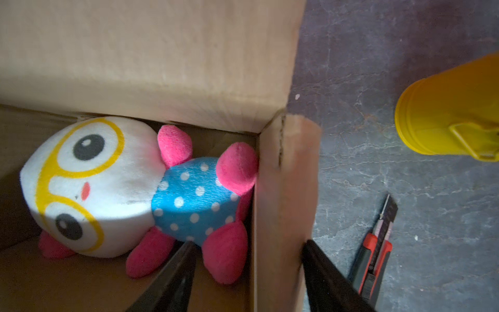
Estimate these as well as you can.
Which sideways direction, left or right, would bring the gripper nearer to the plush toy as the camera sees it? left
Is the plush toy inside a full-height crop that spans from the image's left edge to the gripper? yes
